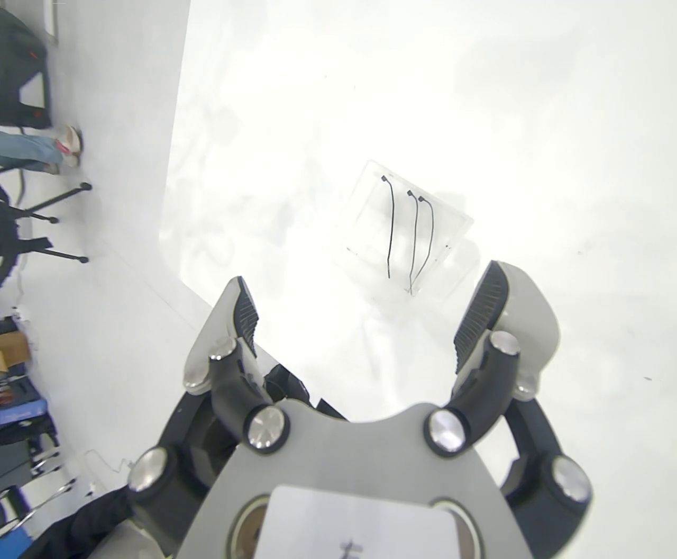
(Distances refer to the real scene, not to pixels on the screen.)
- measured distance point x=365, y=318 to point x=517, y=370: 187 mm.
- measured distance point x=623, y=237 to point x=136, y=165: 2061 mm.
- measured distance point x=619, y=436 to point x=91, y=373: 3471 mm.
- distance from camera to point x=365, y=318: 248 mm.
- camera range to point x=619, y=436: 180 mm.
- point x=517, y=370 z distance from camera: 67 mm.
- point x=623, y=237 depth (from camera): 159 mm.
